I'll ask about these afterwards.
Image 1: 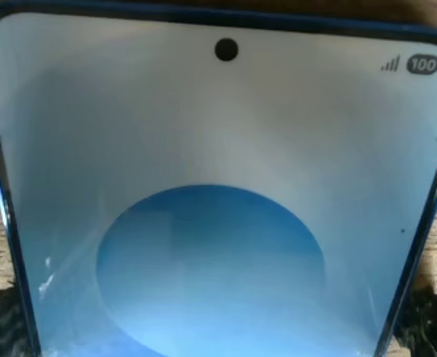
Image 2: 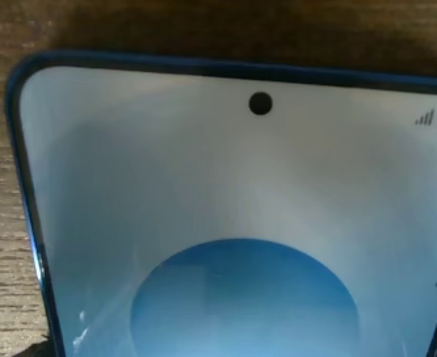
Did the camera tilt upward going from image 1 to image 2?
yes
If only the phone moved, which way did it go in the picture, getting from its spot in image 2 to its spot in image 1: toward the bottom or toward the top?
toward the top
